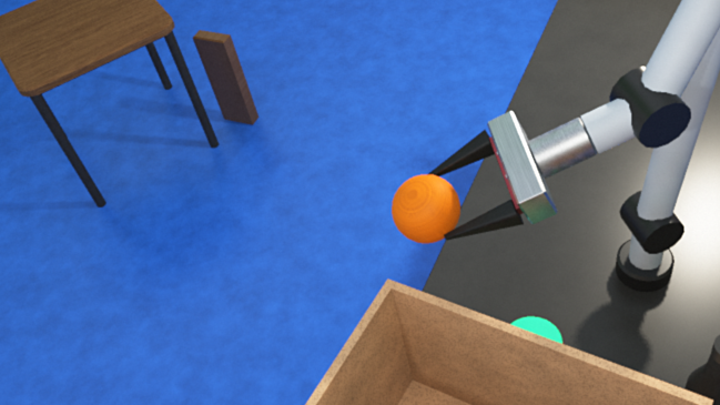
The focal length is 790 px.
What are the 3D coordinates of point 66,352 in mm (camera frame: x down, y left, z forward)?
(384, 750, 2069)

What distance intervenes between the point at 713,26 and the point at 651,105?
10.0 centimetres

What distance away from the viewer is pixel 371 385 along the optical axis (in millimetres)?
970

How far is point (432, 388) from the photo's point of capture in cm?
108.0

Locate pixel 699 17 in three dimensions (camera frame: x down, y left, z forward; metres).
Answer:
(-0.189, -0.346, 0.790)

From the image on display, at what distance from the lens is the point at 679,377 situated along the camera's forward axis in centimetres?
103.1

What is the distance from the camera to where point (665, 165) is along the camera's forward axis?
967 millimetres

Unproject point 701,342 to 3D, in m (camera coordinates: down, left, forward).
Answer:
(0.192, -0.468, 1.060)

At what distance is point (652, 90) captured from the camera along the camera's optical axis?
824mm

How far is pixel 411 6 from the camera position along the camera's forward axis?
2.855 meters

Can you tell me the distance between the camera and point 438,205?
2.911ft

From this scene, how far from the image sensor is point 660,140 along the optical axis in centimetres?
84.2

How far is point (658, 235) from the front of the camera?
3.404ft
